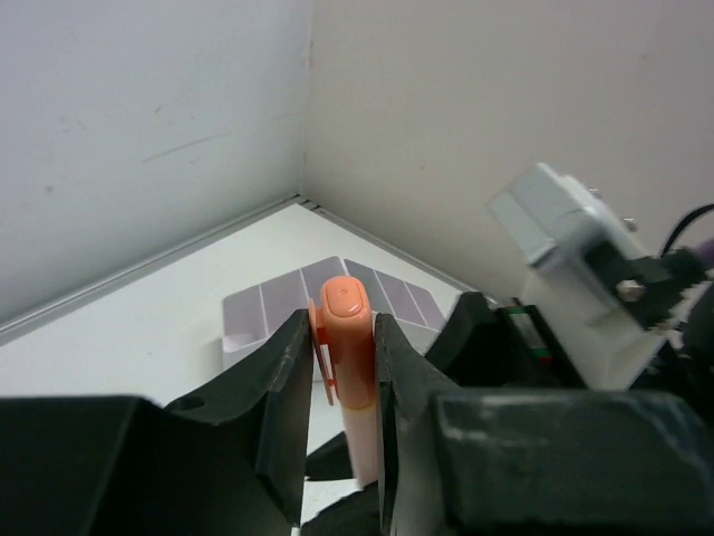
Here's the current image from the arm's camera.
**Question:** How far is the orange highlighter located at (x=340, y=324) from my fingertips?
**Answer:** 0.023 m

